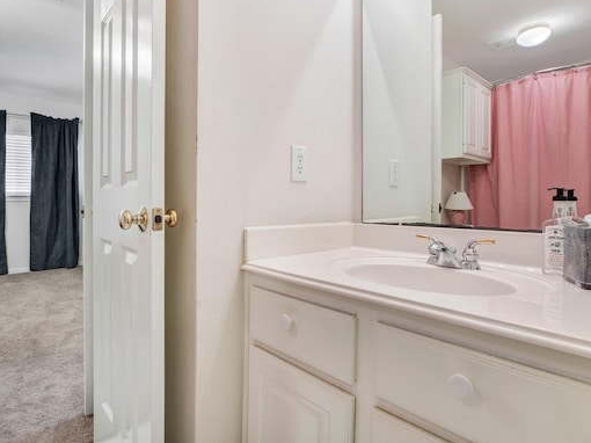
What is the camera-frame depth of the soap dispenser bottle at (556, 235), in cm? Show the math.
Opposite edges: (565, 188), (551, 273)
Real size across the line of sight ≈ 22.2 cm
Size in the image = √((565 − 551)² + (273 − 188)²) = 86 px
Focal length ≈ 340 px
Depth = focal length × real size ÷ size in the image = 340 × 22.2 ÷ 86 = 87.8 cm
